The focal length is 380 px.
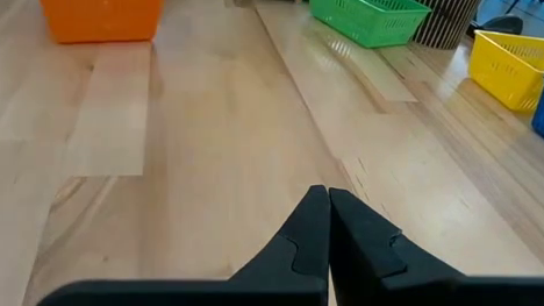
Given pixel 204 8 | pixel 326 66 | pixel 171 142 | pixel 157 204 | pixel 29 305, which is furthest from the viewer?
pixel 204 8

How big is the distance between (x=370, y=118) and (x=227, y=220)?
18.5 centimetres

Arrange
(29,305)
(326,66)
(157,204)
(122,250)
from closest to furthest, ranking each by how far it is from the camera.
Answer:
(29,305) → (122,250) → (157,204) → (326,66)

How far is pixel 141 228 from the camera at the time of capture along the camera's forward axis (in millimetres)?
213

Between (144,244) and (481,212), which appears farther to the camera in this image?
(481,212)

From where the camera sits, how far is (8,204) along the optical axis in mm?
211

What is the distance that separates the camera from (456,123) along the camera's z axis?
1.234 feet

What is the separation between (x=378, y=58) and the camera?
0.471 metres

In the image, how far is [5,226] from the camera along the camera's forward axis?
0.201 meters

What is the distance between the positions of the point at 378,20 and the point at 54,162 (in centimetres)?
38.7

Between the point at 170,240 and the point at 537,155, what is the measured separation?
0.354m

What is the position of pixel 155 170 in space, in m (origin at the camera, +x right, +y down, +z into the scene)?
(-0.075, 0.011, 0.250)

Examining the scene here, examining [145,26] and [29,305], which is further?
[145,26]

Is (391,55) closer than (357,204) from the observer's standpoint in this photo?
No

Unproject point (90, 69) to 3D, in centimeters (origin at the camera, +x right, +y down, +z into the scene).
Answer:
(-15.5, -7.2, 33.0)

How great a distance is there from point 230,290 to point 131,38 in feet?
1.276

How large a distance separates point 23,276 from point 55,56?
0.723 feet

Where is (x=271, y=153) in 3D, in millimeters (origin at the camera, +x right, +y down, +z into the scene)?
(0, 0, 285)

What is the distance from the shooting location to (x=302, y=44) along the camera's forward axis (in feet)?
1.502

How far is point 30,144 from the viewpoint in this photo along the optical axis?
0.248 m

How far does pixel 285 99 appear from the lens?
1.148 ft

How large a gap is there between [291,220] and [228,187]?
0.170m

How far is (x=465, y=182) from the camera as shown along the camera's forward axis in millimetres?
303
